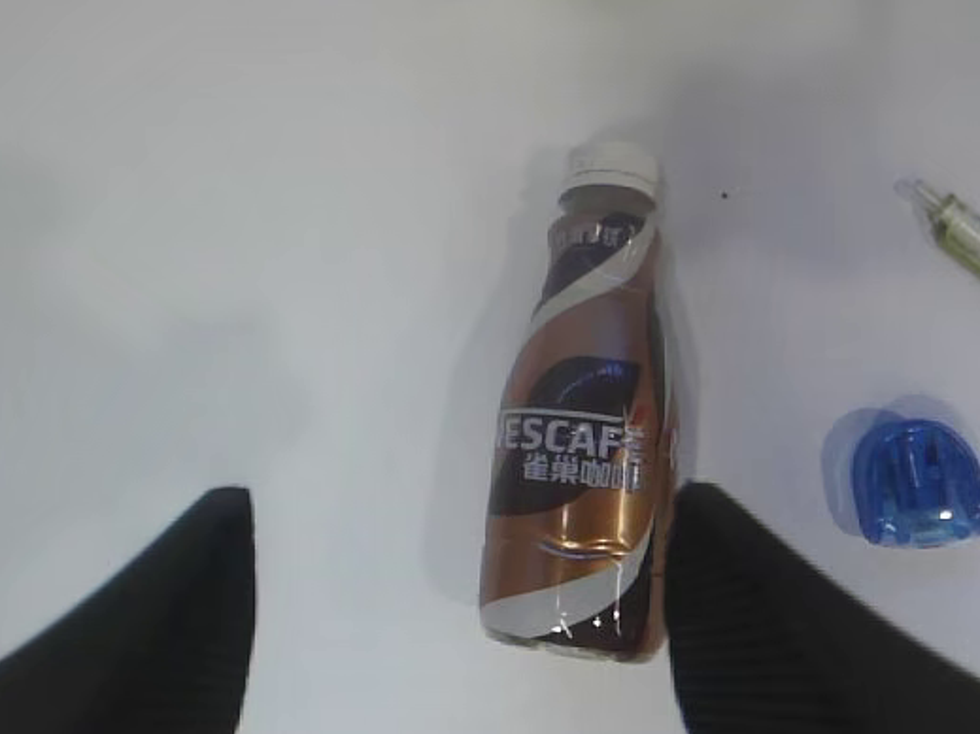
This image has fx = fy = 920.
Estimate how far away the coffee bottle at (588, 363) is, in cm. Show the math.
Real size ≈ 16.1 cm
Endpoints: (568, 653), (604, 143)
Size in the image = sqrt((604 - 568)^2 + (653 - 143)^2) = 511 px
Distance = focal length * real size / size in the image = 920 * 16.1 / 511 = 29.0 cm
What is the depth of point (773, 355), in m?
0.325
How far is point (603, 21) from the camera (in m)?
0.355
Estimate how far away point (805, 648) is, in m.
0.081
